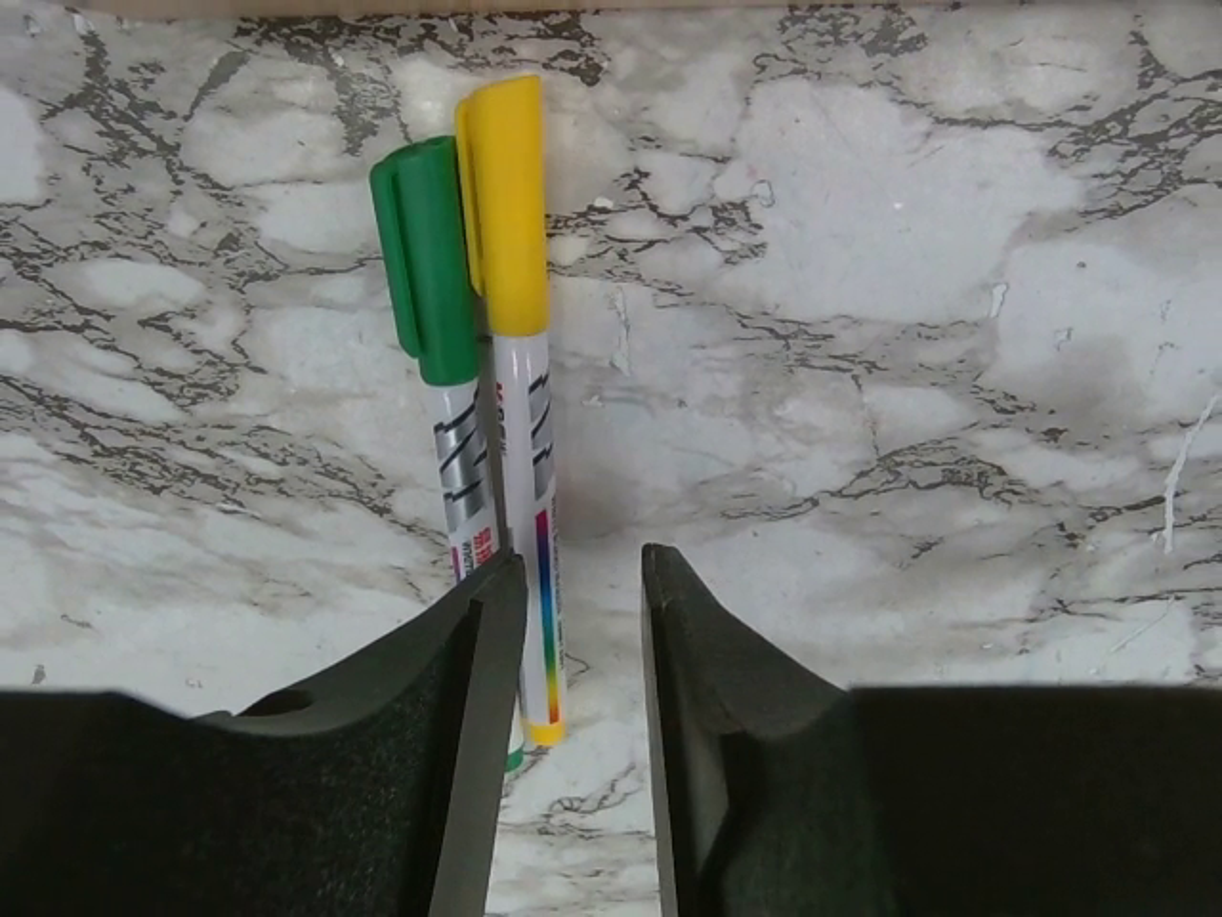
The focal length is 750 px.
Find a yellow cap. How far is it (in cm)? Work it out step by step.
Location: (499, 119)
Endpoints: (498, 84), (508, 336)
Span in pixels = √((508 - 498)² + (336 - 84)²) = 252 px
True span ≈ 4.0 cm
Distance = focal length × true span / span in pixels = 750 × 4.0 / 252 = 11.9 cm
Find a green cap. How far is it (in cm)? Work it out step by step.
Location: (417, 201)
Endpoints: (411, 146), (438, 385)
Span in pixels = √((438 - 411)² + (385 - 146)²) = 241 px
True span ≈ 4.0 cm
Distance = focal length × true span / span in pixels = 750 × 4.0 / 241 = 12.4 cm
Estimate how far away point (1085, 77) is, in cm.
12.9
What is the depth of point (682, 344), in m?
0.147
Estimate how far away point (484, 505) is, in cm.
15.0
